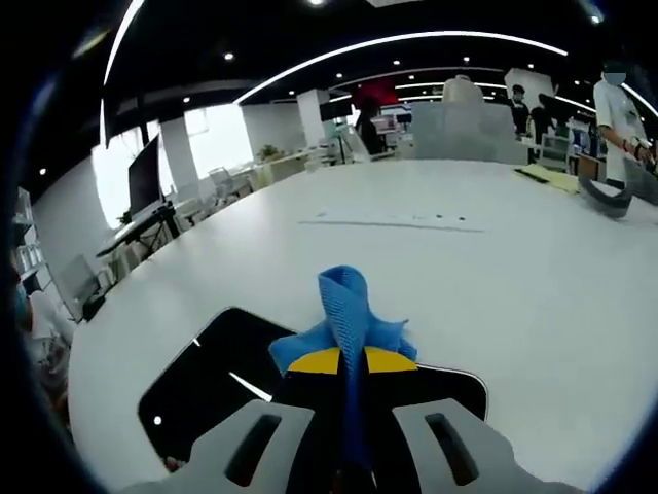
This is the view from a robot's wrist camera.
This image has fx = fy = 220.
Between the spot at pixel (240,269) and the cloth at (348,309), the one closer to the camera is the cloth at (348,309).
Measured from the camera, the spot at pixel (293,235) is 33.5 cm away.
Between the spot at pixel (199,153) and the spot at pixel (176,363), the one that lies farther from the camera is the spot at pixel (199,153).
The camera is separated from the spot at pixel (194,99) by 292.1 cm.
